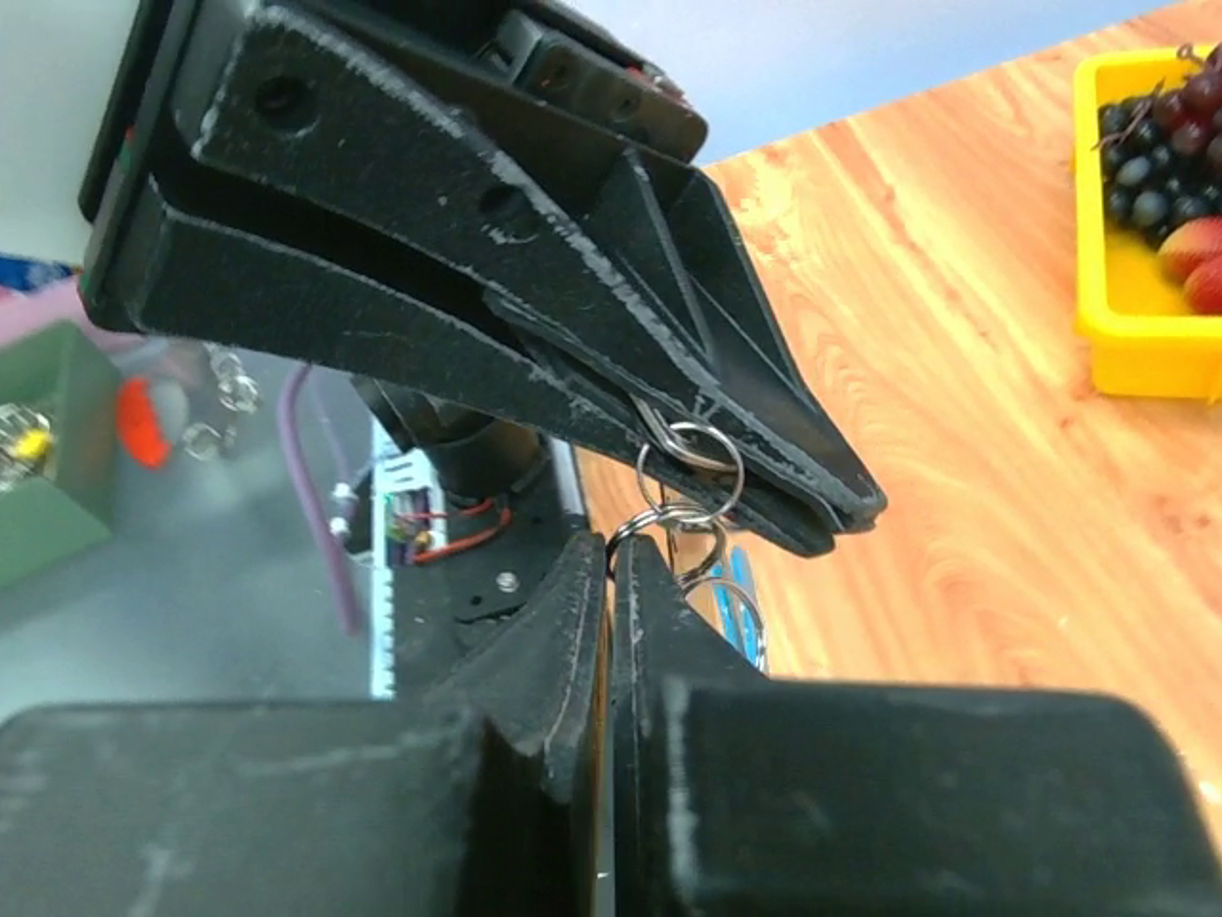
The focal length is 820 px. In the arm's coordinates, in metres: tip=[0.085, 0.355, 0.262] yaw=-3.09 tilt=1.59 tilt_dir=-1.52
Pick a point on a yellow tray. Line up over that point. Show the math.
Yellow tray: pixel (1167, 352)
Spot straight below the gripper: (763, 888)
Offset right in the picture ≈ 0.224 m
Offset up in the picture ≈ 0.210 m
Picture right, in the arm's axes = (cos(yaw), sin(yaw)) = (cos(-3.09), sin(-3.09)) = (-0.999, -0.052)
Picture up, in the arm's axes = (-sin(yaw), cos(yaw)) = (0.052, -0.999)
Move = offset right × picture right + offset up × picture up = 0.224 × (-0.999, -0.052) + 0.210 × (0.052, -0.999) = (-0.213, -0.221) m
Goal = tip + move = (0.085, 0.355) + (-0.213, -0.221) = (-0.128, 0.134) m
Distance to move = √((-0.213)² + (-0.221)²) = 0.307 m
Lined up already (within 0.02 m)? 0.307 ≥ 0.02, so no
